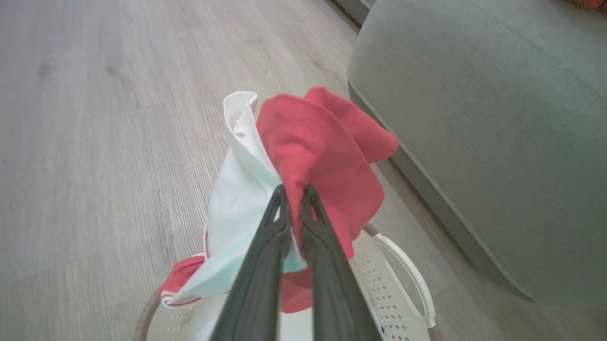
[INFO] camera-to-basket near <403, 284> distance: 28.4 cm
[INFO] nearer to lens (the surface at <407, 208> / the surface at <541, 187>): the surface at <541, 187>
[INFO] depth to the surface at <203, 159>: 49.8 cm
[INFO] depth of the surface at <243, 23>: 79.1 cm
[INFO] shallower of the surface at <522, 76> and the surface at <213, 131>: the surface at <522, 76>
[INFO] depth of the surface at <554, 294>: 29.5 cm
